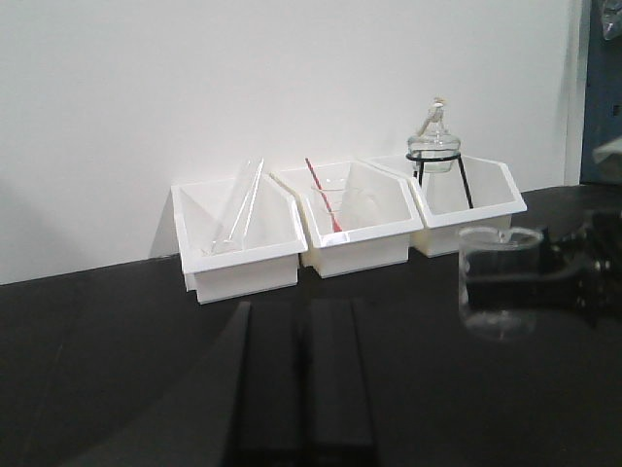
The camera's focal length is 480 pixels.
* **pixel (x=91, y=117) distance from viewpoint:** 69.4 cm
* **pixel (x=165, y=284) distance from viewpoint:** 65.8 cm
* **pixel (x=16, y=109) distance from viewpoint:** 66.6 cm
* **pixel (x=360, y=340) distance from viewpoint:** 9.6 cm
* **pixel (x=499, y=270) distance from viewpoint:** 25.5 cm
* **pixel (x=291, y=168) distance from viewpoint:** 79.7 cm
